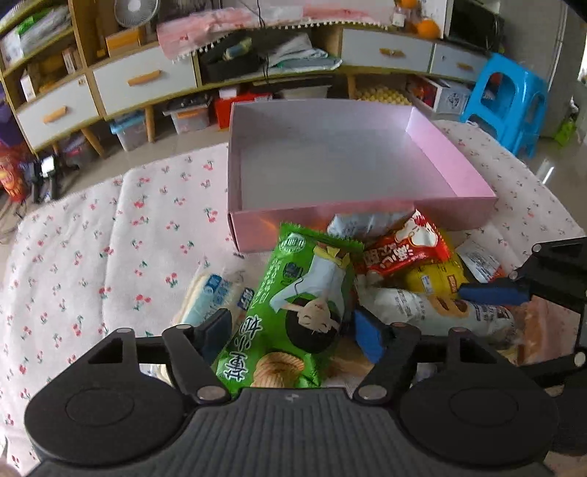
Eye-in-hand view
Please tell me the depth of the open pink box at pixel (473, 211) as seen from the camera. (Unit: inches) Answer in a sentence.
From where the picture was taken, the open pink box at pixel (473, 211) is about 8.5 inches away.
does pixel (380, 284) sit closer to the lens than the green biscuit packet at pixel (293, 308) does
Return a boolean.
False
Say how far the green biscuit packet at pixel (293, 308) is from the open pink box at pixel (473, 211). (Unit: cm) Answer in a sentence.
The real-world distance between the green biscuit packet at pixel (293, 308) and the open pink box at pixel (473, 211) is approximately 20.1 centimeters.
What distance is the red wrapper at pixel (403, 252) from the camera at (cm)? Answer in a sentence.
Looking through the camera, the red wrapper at pixel (403, 252) is about 18.0 centimeters away.
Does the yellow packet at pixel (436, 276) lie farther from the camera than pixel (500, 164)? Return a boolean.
False
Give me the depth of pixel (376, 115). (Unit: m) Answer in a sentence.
The distance between the lens and pixel (376, 115) is 0.329 meters.
